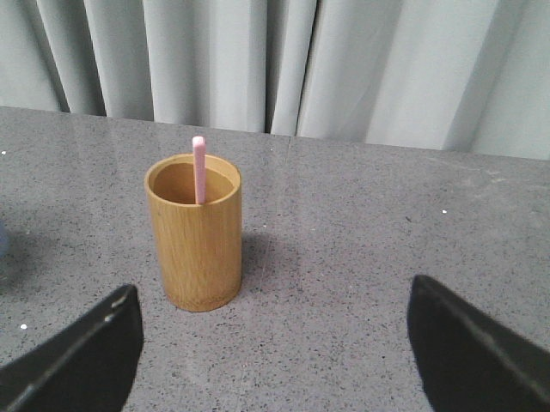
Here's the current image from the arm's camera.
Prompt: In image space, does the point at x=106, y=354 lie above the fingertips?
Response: No.

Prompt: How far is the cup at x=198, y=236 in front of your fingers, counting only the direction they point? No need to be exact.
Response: 8 inches in the pointing direction.

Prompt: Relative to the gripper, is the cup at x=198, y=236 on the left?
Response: yes

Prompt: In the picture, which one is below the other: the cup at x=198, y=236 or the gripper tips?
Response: The gripper tips appear below the cup at x=198, y=236 in the picture.

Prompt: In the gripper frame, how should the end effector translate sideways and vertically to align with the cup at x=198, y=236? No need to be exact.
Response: It's 3 inches to the left and 3 inches down.

